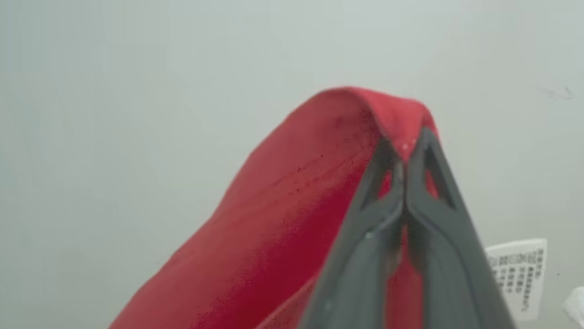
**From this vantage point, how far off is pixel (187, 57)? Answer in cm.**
About 36.1 cm

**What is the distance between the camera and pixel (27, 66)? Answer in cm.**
About 33.7 cm

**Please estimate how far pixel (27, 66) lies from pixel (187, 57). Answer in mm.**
About 101 mm

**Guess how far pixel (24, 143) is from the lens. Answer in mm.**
About 355 mm

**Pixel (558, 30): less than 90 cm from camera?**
Yes

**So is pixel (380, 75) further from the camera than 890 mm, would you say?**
No

